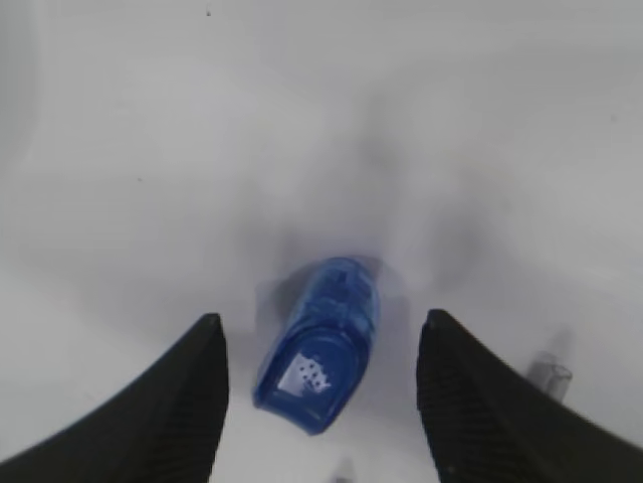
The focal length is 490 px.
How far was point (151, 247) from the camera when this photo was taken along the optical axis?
139 millimetres

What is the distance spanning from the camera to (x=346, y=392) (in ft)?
0.346

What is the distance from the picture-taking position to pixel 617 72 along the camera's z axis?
0.115 meters

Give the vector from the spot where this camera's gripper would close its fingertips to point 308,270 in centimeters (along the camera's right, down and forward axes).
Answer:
(-0.3, -1.2, 1.5)

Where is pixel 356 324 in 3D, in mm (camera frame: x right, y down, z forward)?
(7, 22, 106)

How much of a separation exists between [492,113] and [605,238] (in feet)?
0.141

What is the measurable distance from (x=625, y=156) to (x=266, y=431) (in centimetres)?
12.4

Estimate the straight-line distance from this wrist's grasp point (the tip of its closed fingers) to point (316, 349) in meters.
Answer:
0.018

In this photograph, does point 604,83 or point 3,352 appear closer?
point 604,83

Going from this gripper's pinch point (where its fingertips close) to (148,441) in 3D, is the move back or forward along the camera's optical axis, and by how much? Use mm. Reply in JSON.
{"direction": "back", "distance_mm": 52}

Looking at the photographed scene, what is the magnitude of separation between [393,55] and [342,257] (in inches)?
2.08

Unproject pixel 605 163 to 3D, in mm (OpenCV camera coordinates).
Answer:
(68, -14, 121)

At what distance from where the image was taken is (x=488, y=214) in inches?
4.98

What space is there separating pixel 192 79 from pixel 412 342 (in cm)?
9.2

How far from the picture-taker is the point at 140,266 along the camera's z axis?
0.141 metres

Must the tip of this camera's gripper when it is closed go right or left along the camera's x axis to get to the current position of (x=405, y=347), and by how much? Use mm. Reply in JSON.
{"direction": "right", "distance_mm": 24}

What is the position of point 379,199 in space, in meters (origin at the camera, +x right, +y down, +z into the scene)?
(0.015, -0.006, 0.129)

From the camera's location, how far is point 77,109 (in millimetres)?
132

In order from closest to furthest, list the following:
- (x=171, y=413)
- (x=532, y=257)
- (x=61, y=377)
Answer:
(x=171, y=413)
(x=532, y=257)
(x=61, y=377)

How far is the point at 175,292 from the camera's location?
0.467 feet

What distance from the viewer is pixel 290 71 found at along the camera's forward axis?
12.3 cm

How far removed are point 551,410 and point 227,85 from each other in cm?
10.0

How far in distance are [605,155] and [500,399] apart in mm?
72

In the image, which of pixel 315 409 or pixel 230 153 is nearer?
pixel 315 409

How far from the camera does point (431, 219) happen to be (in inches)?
5.06

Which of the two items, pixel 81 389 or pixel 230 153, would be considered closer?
pixel 230 153

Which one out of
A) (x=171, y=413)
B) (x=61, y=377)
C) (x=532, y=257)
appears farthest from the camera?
(x=61, y=377)
